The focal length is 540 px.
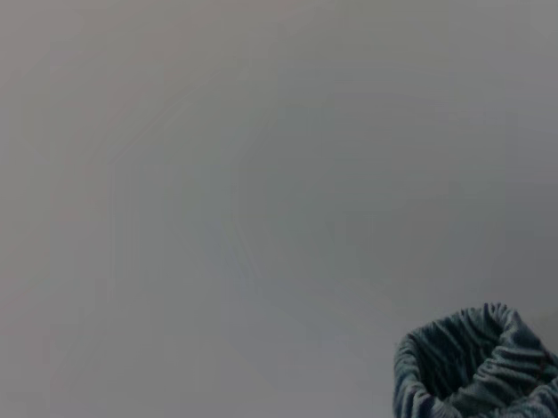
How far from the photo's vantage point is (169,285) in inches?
17.22

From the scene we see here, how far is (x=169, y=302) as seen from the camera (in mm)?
438

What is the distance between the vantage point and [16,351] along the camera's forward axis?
501mm

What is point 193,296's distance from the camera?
1.418ft

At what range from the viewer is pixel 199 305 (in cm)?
43.1

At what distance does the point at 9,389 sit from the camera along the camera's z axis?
1.641 ft

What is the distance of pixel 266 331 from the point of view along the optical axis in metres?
0.418
